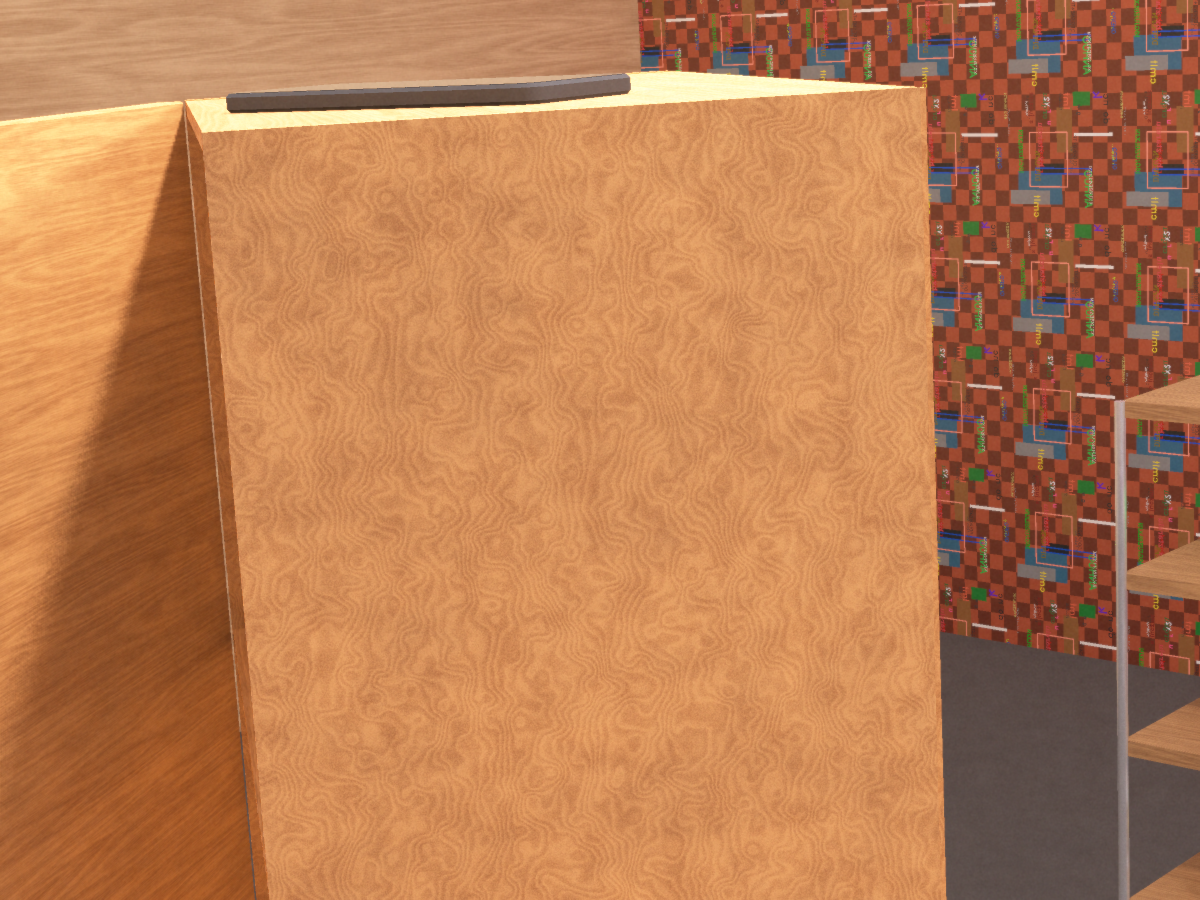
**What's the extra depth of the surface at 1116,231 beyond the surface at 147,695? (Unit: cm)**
300.7 cm.

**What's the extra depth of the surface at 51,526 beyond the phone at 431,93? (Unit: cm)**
13.6 cm.

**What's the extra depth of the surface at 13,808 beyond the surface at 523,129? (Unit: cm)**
19.5 cm.

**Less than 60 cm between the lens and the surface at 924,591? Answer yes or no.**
No.

